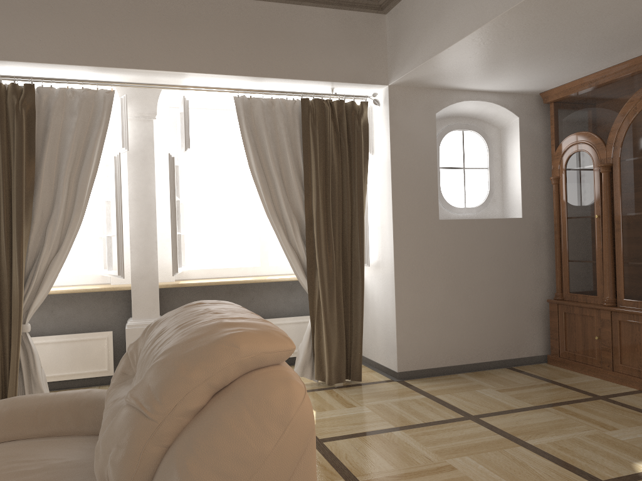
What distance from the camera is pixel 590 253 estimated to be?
14.2 feet

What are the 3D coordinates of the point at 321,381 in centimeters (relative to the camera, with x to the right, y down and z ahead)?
(1, 111, 436)

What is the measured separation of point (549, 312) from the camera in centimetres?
469

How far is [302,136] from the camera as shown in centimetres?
423

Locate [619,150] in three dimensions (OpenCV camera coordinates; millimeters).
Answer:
(2160, -652, 4028)

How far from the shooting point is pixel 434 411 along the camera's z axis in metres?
3.52

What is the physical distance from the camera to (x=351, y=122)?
4361 millimetres

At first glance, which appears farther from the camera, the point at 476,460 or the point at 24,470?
the point at 476,460

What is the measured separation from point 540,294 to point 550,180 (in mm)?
992

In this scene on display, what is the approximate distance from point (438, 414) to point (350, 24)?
288cm

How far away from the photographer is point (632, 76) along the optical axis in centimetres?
391

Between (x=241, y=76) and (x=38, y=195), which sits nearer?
(x=38, y=195)

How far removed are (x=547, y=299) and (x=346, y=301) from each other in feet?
5.94

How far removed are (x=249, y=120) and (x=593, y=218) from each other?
8.98 ft

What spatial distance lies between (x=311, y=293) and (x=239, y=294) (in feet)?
2.91

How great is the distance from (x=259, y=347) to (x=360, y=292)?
2967mm

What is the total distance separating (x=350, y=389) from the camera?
412 cm

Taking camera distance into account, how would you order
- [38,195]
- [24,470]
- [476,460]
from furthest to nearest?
[38,195], [476,460], [24,470]

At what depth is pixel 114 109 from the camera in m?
4.53

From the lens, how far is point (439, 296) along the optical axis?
4.46 metres

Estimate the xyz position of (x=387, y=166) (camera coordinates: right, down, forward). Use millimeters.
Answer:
(523, -583, 4400)

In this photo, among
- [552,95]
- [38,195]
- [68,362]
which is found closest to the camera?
[38,195]

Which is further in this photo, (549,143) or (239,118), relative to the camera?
(549,143)
